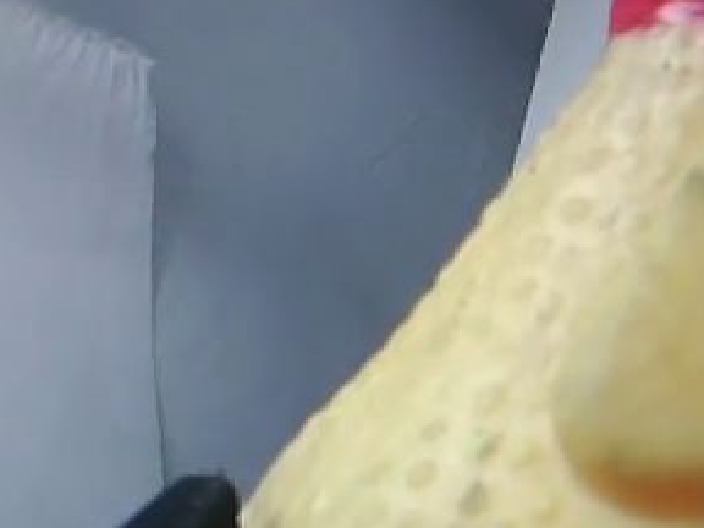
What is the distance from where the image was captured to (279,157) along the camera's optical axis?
894 millimetres

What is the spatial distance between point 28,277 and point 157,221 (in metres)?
0.093

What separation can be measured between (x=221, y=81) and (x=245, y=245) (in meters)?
0.118

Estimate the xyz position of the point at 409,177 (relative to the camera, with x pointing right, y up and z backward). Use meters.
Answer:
(0.045, 0.068, -0.941)

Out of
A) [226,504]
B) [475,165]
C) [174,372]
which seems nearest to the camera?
[226,504]

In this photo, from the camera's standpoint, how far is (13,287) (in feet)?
2.639

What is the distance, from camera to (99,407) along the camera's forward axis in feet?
2.700

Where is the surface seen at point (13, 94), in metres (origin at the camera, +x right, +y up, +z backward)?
(-0.212, 0.108, -0.803)

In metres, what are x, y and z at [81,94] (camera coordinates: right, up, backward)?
(-0.174, 0.111, -0.818)

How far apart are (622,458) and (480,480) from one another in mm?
12

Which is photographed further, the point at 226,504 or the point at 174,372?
the point at 174,372

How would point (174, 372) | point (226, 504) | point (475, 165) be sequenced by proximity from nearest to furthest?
1. point (226, 504)
2. point (174, 372)
3. point (475, 165)

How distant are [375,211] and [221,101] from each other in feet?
0.467

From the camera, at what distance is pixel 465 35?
0.973 m

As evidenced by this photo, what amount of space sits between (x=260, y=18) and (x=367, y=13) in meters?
0.089

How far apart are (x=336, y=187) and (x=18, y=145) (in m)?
0.227

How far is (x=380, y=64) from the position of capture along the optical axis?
937 millimetres

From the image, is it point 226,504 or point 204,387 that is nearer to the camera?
point 226,504

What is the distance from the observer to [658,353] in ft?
0.308

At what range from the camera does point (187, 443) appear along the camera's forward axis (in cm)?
84.4

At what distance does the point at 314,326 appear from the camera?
900 mm

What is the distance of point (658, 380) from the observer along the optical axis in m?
0.093
